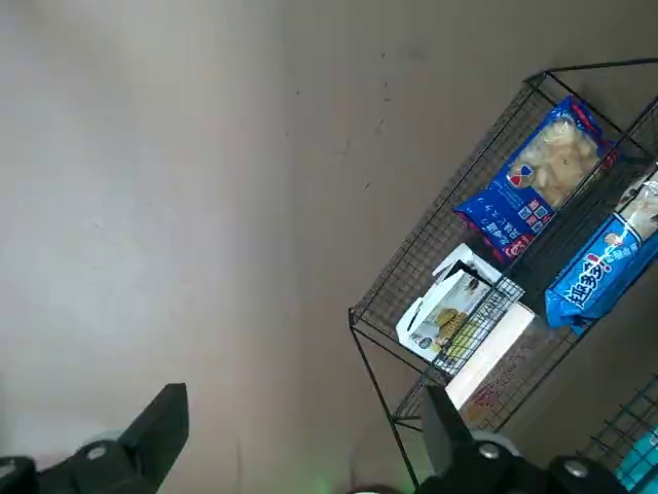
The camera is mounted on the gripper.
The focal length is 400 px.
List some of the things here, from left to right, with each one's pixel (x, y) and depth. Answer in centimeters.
1. black wire basket: [406, 277]; 57.7 cm
2. white cardboard box: [418, 329]; 53.1 cm
3. blue snack bag: [537, 178]; 49.2 cm
4. blue snack bag: [615, 255]; 35.5 cm

